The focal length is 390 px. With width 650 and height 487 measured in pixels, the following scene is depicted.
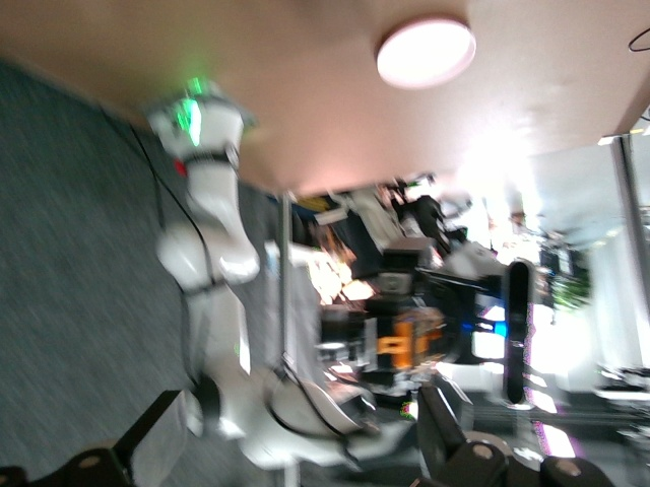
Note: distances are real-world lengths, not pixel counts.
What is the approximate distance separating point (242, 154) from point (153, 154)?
25.8cm

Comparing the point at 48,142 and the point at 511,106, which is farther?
the point at 511,106

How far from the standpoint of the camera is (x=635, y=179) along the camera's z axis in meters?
1.246

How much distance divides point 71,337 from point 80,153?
412 mm

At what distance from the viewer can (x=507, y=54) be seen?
0.801 m

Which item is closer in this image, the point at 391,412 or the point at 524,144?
the point at 391,412

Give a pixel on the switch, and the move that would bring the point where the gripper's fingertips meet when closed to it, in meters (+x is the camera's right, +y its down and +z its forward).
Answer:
[403, 340], offset (0.066, 0.007, 0.128)

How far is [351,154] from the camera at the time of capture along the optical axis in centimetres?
126.9

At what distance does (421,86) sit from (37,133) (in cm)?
83.2

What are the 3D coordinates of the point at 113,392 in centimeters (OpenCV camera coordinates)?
(-51.5, 34.7, 93.4)

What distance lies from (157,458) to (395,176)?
4.724 feet

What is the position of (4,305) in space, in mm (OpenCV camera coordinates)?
(-612, 110, 737)

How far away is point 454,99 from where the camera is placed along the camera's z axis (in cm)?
96.9

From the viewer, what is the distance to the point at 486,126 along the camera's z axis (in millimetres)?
1118

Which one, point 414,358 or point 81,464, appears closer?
point 81,464

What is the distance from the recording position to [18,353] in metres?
0.754

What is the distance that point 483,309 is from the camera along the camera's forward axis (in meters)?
0.326

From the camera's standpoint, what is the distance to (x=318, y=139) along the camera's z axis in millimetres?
1146
